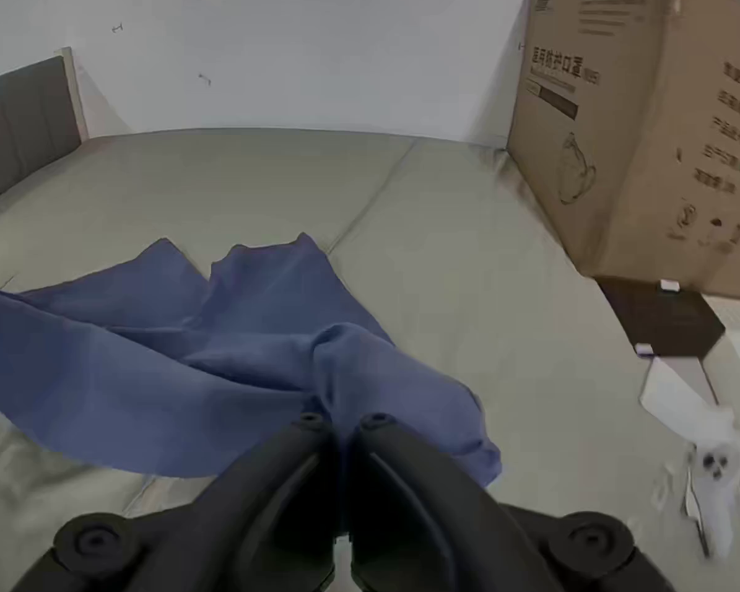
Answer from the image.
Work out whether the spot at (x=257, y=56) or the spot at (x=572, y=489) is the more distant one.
the spot at (x=257, y=56)

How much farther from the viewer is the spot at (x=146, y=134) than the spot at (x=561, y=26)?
about 43.1 centimetres

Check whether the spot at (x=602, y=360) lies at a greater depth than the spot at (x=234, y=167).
no

